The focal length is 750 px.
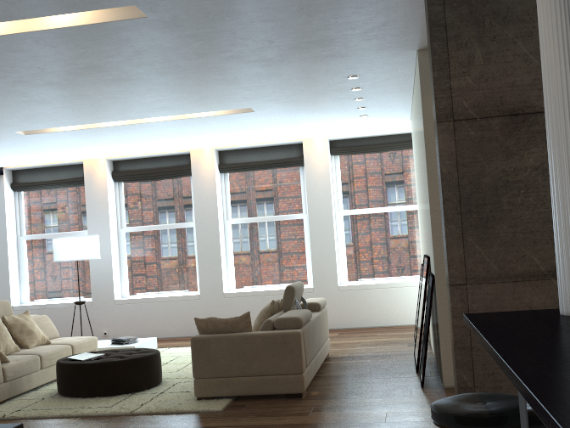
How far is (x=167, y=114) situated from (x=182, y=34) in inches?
127

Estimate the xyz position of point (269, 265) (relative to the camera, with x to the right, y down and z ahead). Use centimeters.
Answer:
(-26, 84, 1227)

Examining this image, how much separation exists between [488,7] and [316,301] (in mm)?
4604

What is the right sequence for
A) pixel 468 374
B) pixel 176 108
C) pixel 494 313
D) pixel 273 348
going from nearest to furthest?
pixel 494 313
pixel 468 374
pixel 273 348
pixel 176 108

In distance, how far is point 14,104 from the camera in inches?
304

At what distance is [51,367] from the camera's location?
8233 millimetres

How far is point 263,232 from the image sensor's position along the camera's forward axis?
12.3 meters

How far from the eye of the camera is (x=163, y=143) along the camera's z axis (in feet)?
36.5

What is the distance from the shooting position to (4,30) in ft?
17.8

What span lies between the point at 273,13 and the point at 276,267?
7255 millimetres

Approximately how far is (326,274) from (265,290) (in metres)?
1.00

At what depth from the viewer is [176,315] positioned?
39.8 ft

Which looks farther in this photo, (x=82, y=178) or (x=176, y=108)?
(x=82, y=178)

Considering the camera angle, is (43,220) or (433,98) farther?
(43,220)

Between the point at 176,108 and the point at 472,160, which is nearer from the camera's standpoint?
the point at 472,160

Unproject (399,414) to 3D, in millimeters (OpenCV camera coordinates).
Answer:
(867, 1525, 5710)

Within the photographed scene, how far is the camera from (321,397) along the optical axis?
6581 mm

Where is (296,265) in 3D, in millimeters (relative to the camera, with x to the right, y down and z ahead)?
(185, 834, 12212)

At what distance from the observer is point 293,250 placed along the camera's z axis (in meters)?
12.2

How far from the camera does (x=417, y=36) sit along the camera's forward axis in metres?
6.27

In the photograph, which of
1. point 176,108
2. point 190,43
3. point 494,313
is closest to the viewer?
point 494,313

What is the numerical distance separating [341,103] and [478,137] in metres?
4.48

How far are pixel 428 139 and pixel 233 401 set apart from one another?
2895 millimetres
